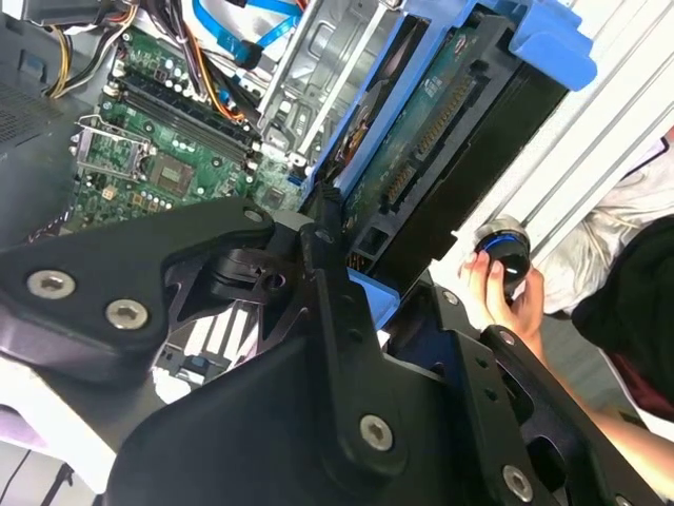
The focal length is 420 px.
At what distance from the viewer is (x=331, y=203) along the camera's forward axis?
0.143 m

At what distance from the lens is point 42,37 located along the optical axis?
0.390 m

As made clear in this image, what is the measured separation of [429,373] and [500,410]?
17 millimetres

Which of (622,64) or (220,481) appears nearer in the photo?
(220,481)

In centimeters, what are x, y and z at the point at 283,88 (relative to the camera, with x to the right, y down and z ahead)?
(-5.1, -16.2, 41.4)

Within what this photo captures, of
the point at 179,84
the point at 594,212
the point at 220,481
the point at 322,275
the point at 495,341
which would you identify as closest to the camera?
the point at 220,481

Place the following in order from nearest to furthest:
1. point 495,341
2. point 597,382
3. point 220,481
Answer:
point 220,481 < point 495,341 < point 597,382

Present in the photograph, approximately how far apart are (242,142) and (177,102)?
7.2 centimetres

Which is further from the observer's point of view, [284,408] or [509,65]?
[509,65]

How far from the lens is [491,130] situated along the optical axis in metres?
0.102

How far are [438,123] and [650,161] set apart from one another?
676 millimetres

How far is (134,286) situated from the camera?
72mm

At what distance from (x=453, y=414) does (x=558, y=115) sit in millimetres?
447

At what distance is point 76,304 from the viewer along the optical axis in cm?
6.3

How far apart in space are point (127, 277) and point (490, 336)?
9.3cm

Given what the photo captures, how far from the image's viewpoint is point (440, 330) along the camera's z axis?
0.107m

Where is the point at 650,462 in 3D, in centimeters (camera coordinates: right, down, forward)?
(46.1, 30.9, 60.5)

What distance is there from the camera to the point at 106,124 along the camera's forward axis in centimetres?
42.1

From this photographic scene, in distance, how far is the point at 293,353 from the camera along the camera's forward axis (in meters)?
0.081

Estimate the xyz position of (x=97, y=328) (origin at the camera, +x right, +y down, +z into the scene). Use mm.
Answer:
(-35, 12, 62)

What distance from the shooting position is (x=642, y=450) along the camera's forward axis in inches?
24.42

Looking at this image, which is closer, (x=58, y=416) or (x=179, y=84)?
(x=58, y=416)

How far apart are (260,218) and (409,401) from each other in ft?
0.198
